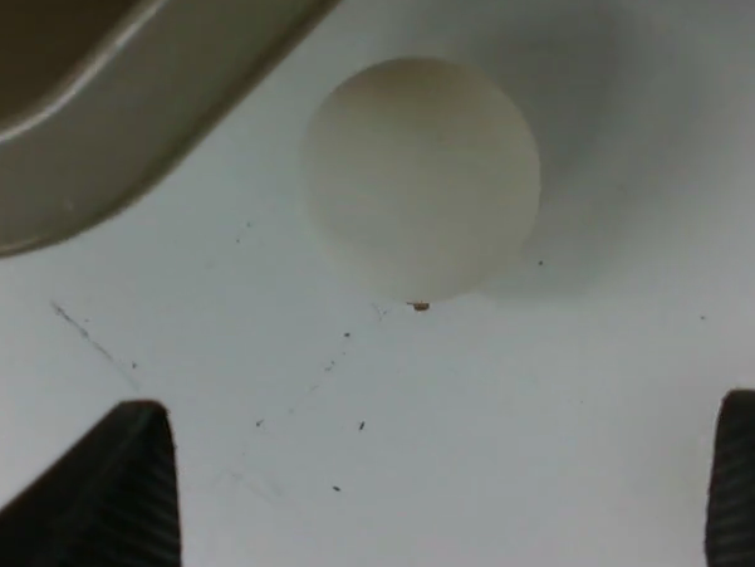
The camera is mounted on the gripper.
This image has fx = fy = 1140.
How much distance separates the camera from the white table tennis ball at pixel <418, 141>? That's 168 mm.
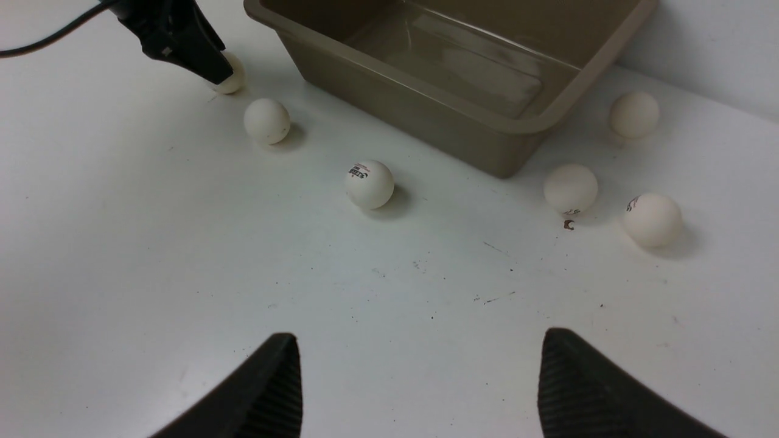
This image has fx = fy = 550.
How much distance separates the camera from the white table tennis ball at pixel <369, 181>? That's 431 mm.
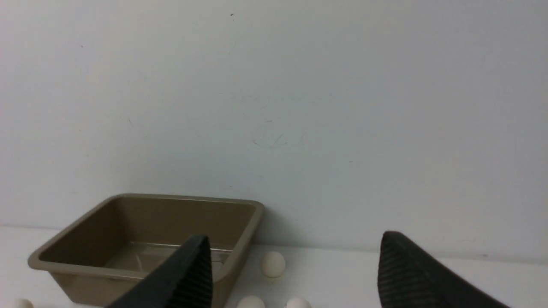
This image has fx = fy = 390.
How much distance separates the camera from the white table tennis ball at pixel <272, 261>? That's 617 mm.
